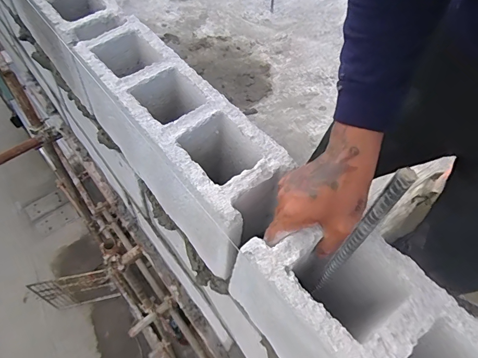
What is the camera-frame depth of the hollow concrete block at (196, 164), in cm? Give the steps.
Opposite edges: (107, 31), (261, 230)
Actual span across the line of sight ≈ 38.1 cm
Span in pixels = √((261 - 107)² + (230 - 31)²) = 252 px
Focal length ≈ 360 px
Depth = focal length × actual span / span in pixels = 360 × 38.1 / 252 = 54.4 cm
